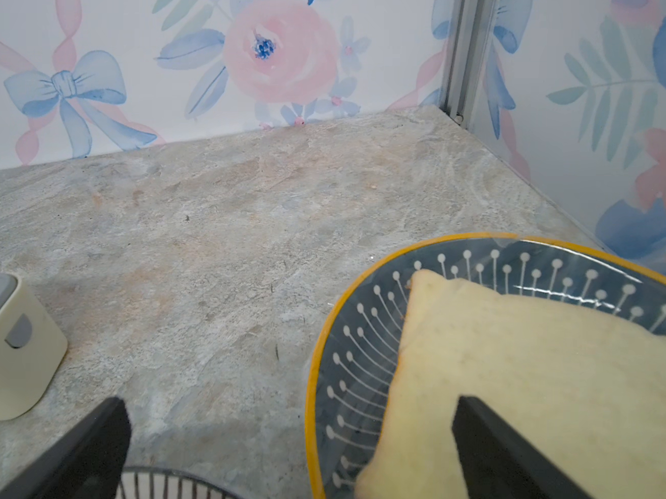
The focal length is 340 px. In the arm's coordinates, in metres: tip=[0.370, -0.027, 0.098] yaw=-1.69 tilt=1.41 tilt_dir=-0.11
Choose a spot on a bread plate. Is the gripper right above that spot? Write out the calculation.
Bread plate: pixel (359, 337)
Where the gripper would land: (312, 483)
Error right in the image ≈ 0.026 m
Error up in the image ≈ 0.067 m
Image right, in the arm's axes = (cos(yaw), sin(yaw)) = (cos(-1.69), sin(-1.69)) = (-0.119, -0.993)
Image up, in the arm's axes = (-sin(yaw), cos(yaw)) = (0.993, -0.119)
Move = error right × image right + error up × image up = 0.026 × (-0.119, -0.993) + 0.067 × (0.993, -0.119) = (0.063, -0.034) m
New position = tip + move = (0.370, -0.027) + (0.063, -0.034) = (0.433, -0.061) m
Distance to move = √(0.063² + (-0.034)²) = 0.072 m
Lined up (within 0.02 m)? 0.072 ≥ 0.02, so no
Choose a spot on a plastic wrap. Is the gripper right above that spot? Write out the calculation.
Plastic wrap: pixel (560, 293)
Where the gripper would land: (312, 483)
Error right in the image ≈ 0.146 m
Error up in the image ≈ 0.090 m
Image right, in the arm's axes = (cos(yaw), sin(yaw)) = (cos(-1.69), sin(-1.69)) = (-0.119, -0.993)
Image up, in the arm's axes = (-sin(yaw), cos(yaw)) = (0.993, -0.119)
Move = error right × image right + error up × image up = 0.146 × (-0.119, -0.993) + 0.090 × (0.993, -0.119) = (0.072, -0.156) m
New position = tip + move = (0.370, -0.027) + (0.072, -0.156) = (0.442, -0.183) m
Distance to move = √(0.072² + (-0.156)²) = 0.172 m
Lined up (within 0.02 m)? 0.172 ≥ 0.02, so no
